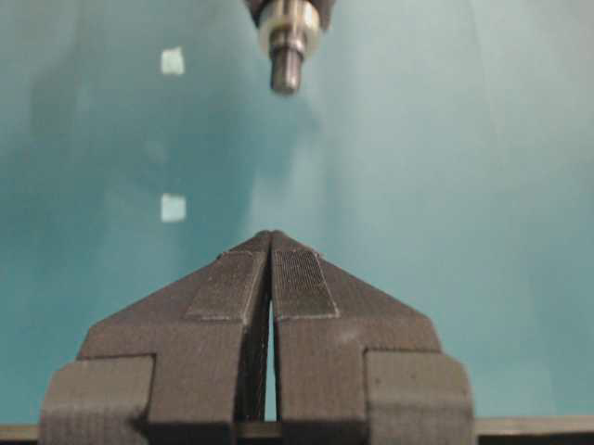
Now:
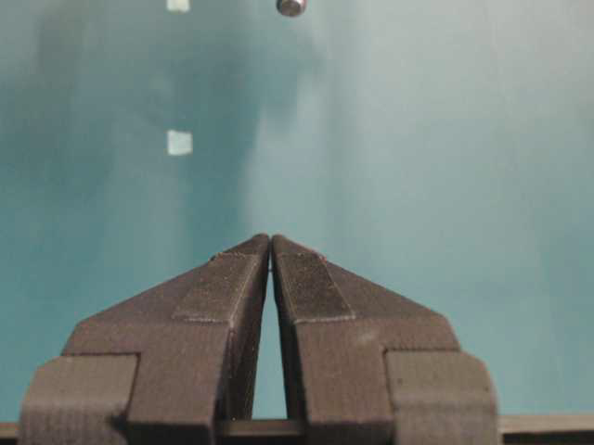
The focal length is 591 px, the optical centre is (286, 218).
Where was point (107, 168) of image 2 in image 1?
[100, 235]
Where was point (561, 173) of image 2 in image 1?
[560, 231]
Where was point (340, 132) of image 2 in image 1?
[335, 193]
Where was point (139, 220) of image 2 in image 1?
[132, 288]
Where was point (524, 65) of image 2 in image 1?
[519, 121]
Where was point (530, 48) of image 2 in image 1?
[524, 104]
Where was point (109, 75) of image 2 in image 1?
[103, 140]
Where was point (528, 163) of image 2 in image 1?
[526, 222]
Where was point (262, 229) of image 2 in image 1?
hidden
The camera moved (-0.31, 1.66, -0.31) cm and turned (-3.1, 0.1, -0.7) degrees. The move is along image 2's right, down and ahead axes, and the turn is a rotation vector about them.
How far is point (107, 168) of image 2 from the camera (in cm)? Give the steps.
Same point in image 1: (100, 235)
Lens distortion: small
With the camera's turn undone = (100, 235) rotated by (3.1, -0.1, 0.7) degrees = (99, 201)
Shift in y = 201 - 168 = 33 px
Pixels from centre = 201 - 218 = -17 px
Depth = (focal length · move down - pixels from centre · move ahead) / shift = (591 · 1.66 - (-17) · (-0.31)) / 33 = (981.06 - 5.27) / 33 = 975.79 / 33 = 29.6 cm
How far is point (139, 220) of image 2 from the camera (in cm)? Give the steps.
Same point in image 1: (132, 288)
Lens distortion: small
With the camera's turn undone = (132, 288) rotated by (3.1, -0.1, 0.7) degrees = (131, 254)
Shift in y = 254 - 220 = 34 px
Pixels from centre = 254 - 218 = 36 px
Depth = (focal length · move down - pixels from centre · move ahead) / shift = (591 · 1.66 - 36 · (-0.31)) / 34 = (981.06 - (-11.16)) / 34 = 992.22 / 34 = 29.2 cm
